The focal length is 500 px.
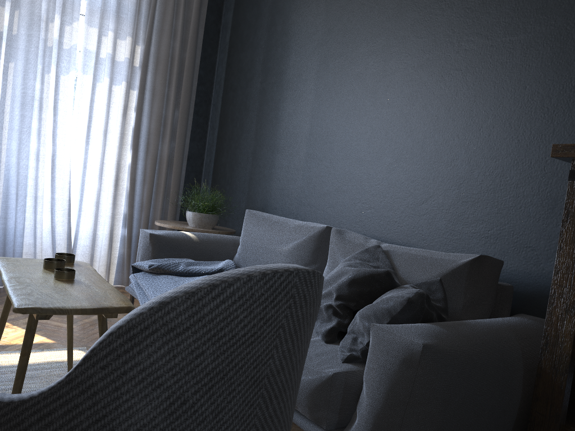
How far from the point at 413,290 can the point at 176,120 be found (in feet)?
10.2

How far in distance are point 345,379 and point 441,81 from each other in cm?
156

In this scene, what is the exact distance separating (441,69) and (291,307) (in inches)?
79.5

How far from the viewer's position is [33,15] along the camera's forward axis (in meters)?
3.49

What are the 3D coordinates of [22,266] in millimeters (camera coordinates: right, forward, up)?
(-924, 1733, -151)

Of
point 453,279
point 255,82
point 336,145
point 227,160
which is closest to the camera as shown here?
point 453,279

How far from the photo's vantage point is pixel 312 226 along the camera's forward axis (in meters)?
2.65

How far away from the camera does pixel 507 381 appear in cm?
148

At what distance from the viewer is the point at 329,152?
3.07 m

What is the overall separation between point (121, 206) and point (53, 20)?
142 cm

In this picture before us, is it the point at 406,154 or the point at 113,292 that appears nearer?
the point at 113,292

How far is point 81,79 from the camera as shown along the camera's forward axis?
3.74 metres

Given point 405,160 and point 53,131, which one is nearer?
point 405,160

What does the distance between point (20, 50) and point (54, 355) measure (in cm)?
229

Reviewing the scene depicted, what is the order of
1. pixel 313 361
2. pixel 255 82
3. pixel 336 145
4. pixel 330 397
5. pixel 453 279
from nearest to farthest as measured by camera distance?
pixel 330 397, pixel 313 361, pixel 453 279, pixel 336 145, pixel 255 82

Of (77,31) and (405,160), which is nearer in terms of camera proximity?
(405,160)

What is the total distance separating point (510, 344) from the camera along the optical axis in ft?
5.05

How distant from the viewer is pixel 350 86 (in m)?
2.95

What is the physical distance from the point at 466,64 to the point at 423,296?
1.26m

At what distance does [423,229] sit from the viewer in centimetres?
242

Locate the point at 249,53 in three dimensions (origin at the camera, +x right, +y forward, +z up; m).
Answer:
(-0.31, 4.02, 1.37)

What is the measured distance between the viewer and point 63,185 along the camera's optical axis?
3.70m

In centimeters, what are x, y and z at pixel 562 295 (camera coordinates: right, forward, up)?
(80, 144, -21)
